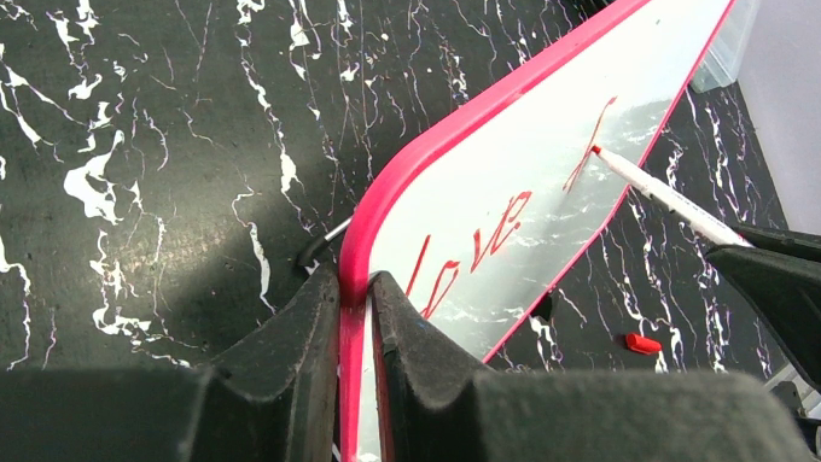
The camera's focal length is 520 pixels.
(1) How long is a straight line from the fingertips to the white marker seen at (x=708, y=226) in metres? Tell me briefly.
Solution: The distance from the fingertips to the white marker seen at (x=708, y=226) is 0.200 metres.
